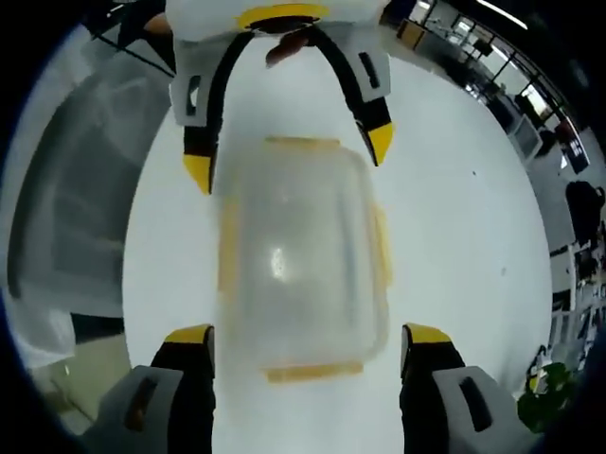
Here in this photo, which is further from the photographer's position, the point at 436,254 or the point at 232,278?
the point at 436,254

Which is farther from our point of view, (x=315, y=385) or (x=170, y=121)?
(x=170, y=121)

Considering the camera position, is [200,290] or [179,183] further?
[179,183]

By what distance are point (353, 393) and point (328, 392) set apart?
0.098ft

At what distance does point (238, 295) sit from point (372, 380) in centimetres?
17.1

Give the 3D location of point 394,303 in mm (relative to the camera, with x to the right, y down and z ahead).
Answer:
(97, 77, 196)

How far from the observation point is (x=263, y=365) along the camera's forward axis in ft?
0.527

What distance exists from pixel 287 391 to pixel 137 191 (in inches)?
11.71

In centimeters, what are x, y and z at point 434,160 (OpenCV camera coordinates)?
(21.7, -12.3, 27.4)

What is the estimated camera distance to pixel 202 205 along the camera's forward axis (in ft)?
0.653

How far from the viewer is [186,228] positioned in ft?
0.621

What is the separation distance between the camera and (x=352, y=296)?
0.633 feet

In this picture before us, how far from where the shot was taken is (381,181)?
240 millimetres

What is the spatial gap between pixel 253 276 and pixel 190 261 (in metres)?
0.069

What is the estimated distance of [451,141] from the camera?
308 mm

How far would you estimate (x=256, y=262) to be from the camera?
0.190 metres

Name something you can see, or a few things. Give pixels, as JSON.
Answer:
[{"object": "chair", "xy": [76, 218]}]

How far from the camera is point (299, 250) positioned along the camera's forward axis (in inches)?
7.86
